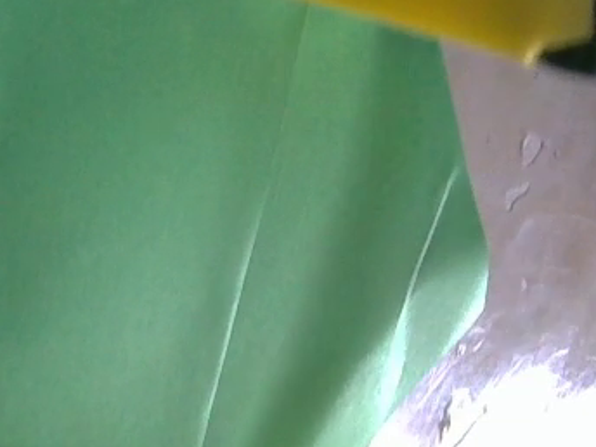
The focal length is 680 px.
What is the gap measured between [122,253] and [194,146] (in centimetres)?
1.5

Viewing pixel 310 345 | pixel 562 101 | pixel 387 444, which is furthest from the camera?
pixel 562 101

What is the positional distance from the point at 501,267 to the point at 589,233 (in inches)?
1.87

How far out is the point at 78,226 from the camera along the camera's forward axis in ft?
0.23

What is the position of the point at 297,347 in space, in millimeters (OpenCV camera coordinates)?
(0, 18, 99)

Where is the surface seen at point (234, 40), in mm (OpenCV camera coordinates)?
(-8, -21, 82)

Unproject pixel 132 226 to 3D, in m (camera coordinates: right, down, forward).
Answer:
(-0.018, 0.000, 0.074)

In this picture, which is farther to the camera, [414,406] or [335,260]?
[414,406]

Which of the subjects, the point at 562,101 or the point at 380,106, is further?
the point at 562,101

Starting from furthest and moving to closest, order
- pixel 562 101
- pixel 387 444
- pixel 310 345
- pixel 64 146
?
pixel 562 101 → pixel 387 444 → pixel 310 345 → pixel 64 146

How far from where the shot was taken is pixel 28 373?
0.219 ft

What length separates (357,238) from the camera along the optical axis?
10.7 centimetres

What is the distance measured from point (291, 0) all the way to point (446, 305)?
2.65 inches

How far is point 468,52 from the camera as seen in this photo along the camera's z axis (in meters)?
0.12

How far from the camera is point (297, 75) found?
9.1cm

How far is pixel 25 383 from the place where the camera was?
6.6 cm

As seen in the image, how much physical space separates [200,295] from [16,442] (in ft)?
0.09

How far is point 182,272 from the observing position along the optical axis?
8.1 centimetres

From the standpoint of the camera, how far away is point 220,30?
3.17 inches

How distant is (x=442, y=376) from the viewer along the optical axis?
0.445 ft

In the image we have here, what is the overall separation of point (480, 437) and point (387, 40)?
93 mm

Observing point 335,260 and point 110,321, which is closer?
point 110,321
